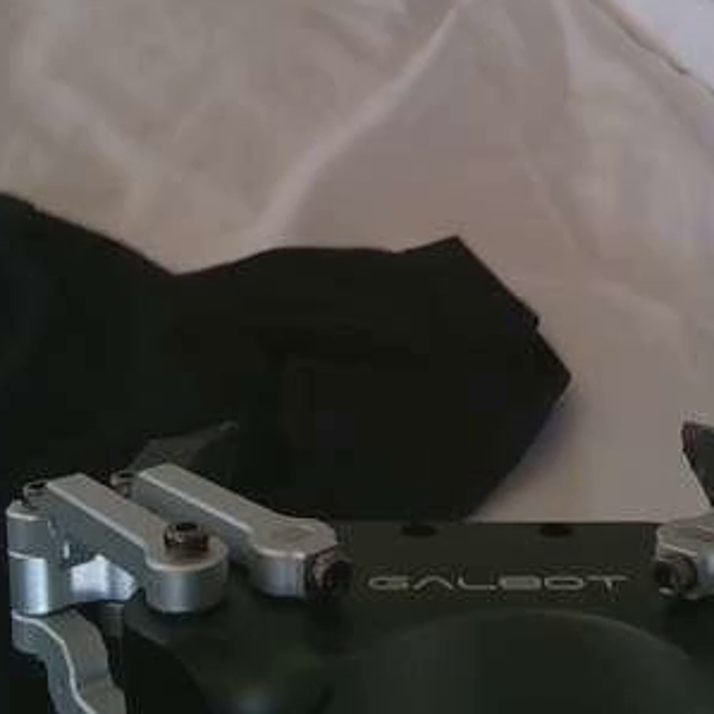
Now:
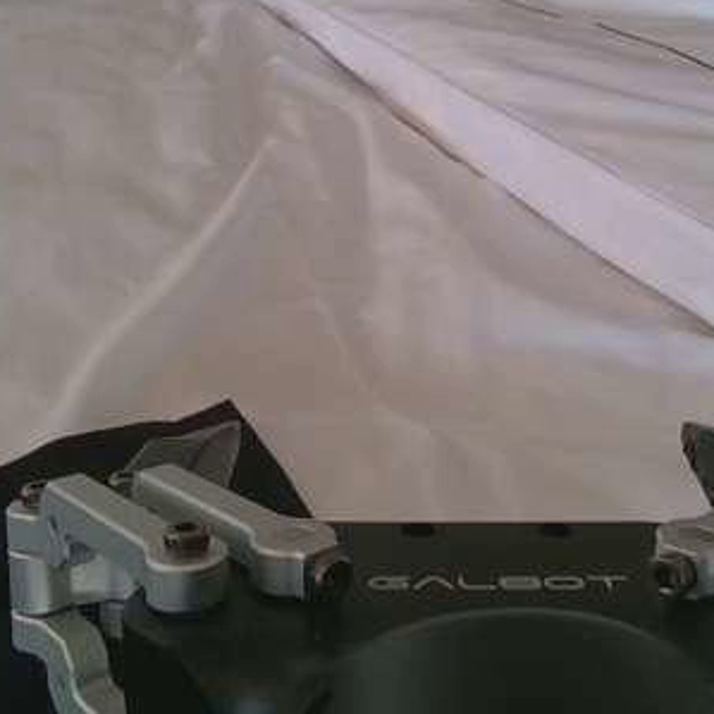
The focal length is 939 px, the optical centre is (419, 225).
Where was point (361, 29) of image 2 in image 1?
out of view
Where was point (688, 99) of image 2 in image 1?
out of view
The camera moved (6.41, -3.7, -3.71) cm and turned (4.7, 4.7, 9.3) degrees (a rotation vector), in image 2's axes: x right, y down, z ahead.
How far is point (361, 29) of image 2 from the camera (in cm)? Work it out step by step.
Same point in image 1: out of view, so can't triangulate
Depth ≈ 86.2 cm
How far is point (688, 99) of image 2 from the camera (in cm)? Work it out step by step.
Same point in image 1: out of view, so can't triangulate
Depth ≈ 63.8 cm
